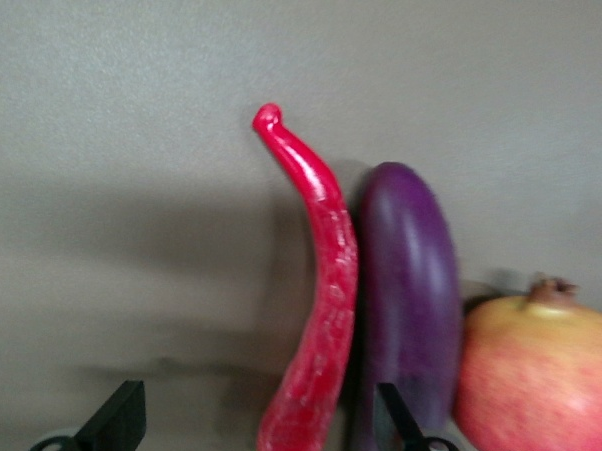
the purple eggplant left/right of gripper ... right
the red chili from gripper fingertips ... 19 millimetres
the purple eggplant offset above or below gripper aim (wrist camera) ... up by 32 millimetres
